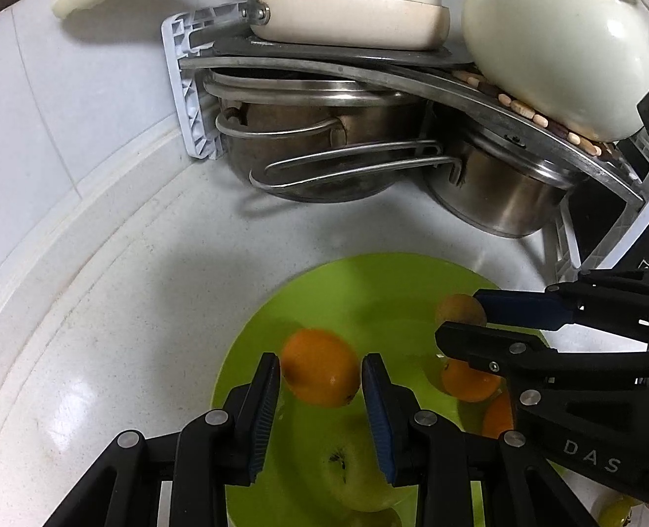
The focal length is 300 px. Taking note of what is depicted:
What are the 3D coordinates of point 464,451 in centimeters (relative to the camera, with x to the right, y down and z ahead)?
(3.5, 4.6, 5.8)

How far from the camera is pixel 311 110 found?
0.599ft

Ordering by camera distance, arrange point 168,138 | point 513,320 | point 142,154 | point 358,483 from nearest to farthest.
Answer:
1. point 358,483
2. point 513,320
3. point 142,154
4. point 168,138

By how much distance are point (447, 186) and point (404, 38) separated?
136mm

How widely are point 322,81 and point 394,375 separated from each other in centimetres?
18.8

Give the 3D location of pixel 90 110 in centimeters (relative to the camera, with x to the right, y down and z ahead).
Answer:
(-19.6, -13.4, 17.3)

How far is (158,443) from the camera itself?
0.213 feet

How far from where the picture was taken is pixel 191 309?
0.640 ft

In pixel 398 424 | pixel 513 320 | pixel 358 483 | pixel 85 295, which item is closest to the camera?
pixel 398 424

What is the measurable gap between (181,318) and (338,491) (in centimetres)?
15.0

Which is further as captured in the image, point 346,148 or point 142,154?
point 142,154

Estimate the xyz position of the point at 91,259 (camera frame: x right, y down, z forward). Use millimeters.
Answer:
(-214, -8, 218)

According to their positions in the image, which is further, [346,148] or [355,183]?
[355,183]

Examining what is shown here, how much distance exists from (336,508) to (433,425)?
97 mm

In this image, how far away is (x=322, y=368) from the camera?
4.26 inches

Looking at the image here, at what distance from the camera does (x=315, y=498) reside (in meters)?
0.121

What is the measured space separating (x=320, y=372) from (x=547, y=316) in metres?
0.110

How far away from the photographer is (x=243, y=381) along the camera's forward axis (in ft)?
0.491

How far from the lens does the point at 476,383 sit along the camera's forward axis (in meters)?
0.139

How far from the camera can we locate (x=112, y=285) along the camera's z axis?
7.99 inches

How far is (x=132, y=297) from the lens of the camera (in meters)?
0.198

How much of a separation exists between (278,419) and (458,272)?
0.152 m
